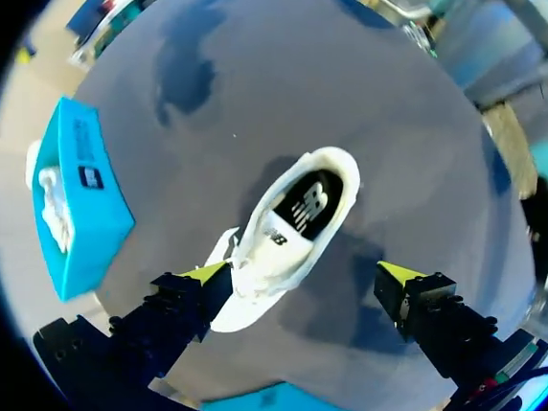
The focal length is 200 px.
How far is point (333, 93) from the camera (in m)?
0.284
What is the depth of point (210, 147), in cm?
27.7
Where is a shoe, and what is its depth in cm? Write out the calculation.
Position in the image: (283, 247)
Edges: (249, 220), (314, 265)
Size in the image = sqrt((314 - 249)^2 + (265 - 220)^2) = 79 px
Actual size: about 7.4 cm
Distance from the camera = focal length * actual size / size in the image = 200 * 7.4 / 79 = 18.7 cm
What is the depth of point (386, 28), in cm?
29.4
